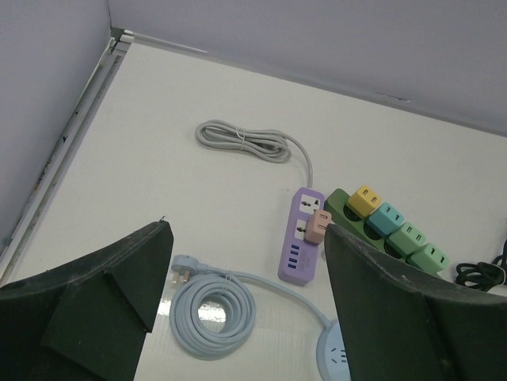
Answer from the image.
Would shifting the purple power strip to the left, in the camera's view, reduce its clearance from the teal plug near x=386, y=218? no
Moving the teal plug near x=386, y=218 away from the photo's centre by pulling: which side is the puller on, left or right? right
